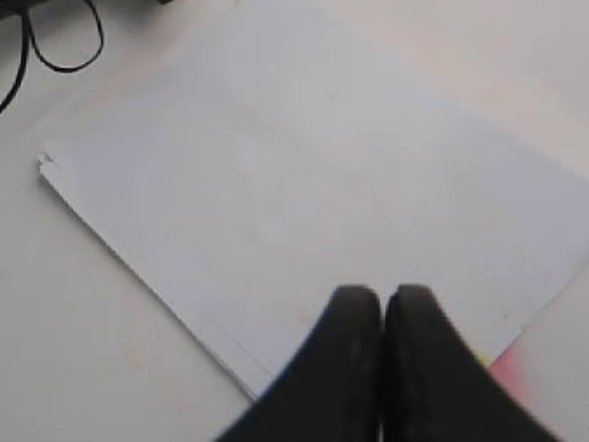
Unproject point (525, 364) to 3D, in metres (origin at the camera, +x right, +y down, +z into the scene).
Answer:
(0.129, 0.080, 0.478)

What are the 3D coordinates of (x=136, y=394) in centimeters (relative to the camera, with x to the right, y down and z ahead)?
(-8.9, 9.8, 51.1)

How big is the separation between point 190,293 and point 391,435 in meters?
0.44

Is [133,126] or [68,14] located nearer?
[133,126]

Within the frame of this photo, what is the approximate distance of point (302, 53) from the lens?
615mm

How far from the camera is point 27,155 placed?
613 mm

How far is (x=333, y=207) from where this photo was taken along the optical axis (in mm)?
546

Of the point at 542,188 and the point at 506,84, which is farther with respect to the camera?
the point at 506,84

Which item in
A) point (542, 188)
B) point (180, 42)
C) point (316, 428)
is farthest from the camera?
point (180, 42)

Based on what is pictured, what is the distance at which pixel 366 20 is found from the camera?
62.5cm

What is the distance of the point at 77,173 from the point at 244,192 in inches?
4.68

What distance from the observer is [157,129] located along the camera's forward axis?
23.73 inches

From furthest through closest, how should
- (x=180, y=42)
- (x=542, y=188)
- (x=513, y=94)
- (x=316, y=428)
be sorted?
(x=180, y=42) > (x=513, y=94) > (x=542, y=188) > (x=316, y=428)

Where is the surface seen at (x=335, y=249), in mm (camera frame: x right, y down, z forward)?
(25, 18, 531)

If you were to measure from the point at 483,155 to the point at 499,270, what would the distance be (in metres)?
0.08

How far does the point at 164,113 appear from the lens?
1.997 feet

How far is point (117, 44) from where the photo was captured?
2.141 ft

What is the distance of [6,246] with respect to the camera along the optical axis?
578 millimetres

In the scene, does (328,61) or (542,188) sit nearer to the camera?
(542,188)

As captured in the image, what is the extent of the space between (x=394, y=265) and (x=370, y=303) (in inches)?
16.15

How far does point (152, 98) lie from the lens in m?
0.62

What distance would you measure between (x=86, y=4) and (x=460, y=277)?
14.67 inches

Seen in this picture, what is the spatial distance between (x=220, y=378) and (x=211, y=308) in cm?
4.3
